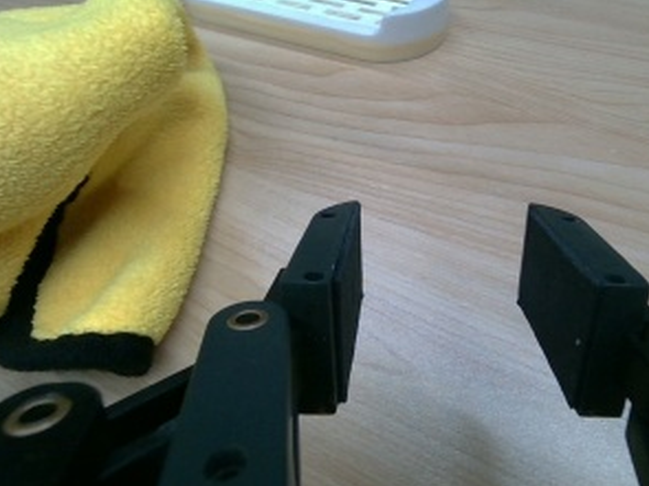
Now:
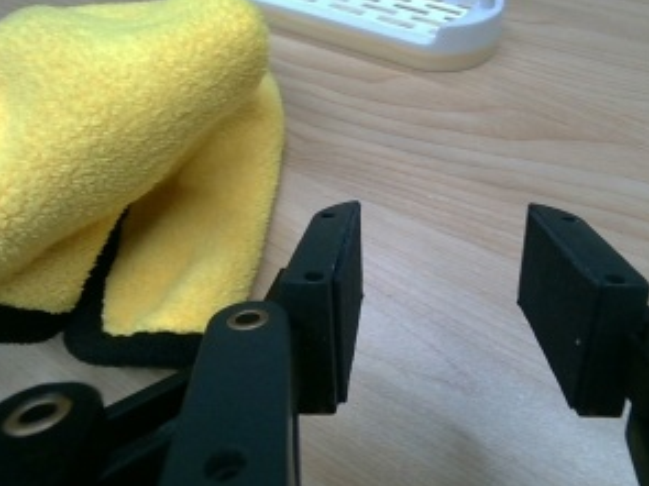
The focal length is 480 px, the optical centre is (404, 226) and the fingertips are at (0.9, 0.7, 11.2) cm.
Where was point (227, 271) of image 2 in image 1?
[160, 270]
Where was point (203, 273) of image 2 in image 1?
[135, 273]
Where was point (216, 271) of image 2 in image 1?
[149, 270]
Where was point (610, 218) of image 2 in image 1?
[554, 198]
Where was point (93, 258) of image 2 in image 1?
[20, 264]
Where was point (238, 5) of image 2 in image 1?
[149, 0]
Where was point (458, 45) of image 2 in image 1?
[405, 34]
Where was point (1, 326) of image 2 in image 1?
out of view
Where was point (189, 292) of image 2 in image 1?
[119, 292]
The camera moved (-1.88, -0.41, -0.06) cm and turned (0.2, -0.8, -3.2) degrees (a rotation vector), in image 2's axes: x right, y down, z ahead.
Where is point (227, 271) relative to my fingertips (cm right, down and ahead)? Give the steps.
Same point in image 1: (160, 270)
Lens distortion: small
With the camera's turn undone = (160, 270) rotated by (-0.2, 0.8, 3.2) degrees = (166, 258)
Parallax in x = 166 - 227 = -61 px
Pixels from centre = 166 - 404 = -238 px
Depth = (focal length * move right - pixels from centre * move ahead) / parallax = (480 * (-1.88) - (-238) * (-0.06)) / (-61) = (-902.4 - 14.28) / (-61) = -916.68 / (-61) = 15.0 cm
Right of the camera = (x - centre x) * depth / focal length = (227 - 404) * 15.0 / 480 = -5.5 cm
Down from the camera = (y - centre y) * depth / focal length = (271 - 226) * 15.0 / 480 = 1.4 cm
From the fingertips = (right, down, depth) - fingertips = (-5.5, 1.4, 15.0) - (0.9, 0.7, 11.2) = (-6.4, 0.7, 3.8) cm
Between the fingers? no
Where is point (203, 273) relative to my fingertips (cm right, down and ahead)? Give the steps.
Same point in image 1: (135, 273)
Lens distortion: small
With the camera's turn undone = (135, 273) rotated by (-0.2, 0.8, 3.2) degrees = (141, 260)
Parallax in x = 141 - 203 = -62 px
Pixels from centre = 141 - 404 = -263 px
Depth = (focal length * move right - pixels from centre * move ahead) / parallax = (480 * (-1.88) - (-263) * (-0.06)) / (-62) = (-902.4 - 15.78) / (-62) = -918.18 / (-62) = 14.8 cm
Right of the camera = (x - centre x) * depth / focal length = (203 - 404) * 14.8 / 480 = -6.2 cm
Down from the camera = (y - centre y) * depth / focal length = (273 - 226) * 14.8 / 480 = 1.4 cm
From the fingertips = (right, down, depth) - fingertips = (-6.2, 1.4, 14.8) - (0.9, 0.7, 11.2) = (-7.1, 0.7, 3.6) cm
Between the fingers? no
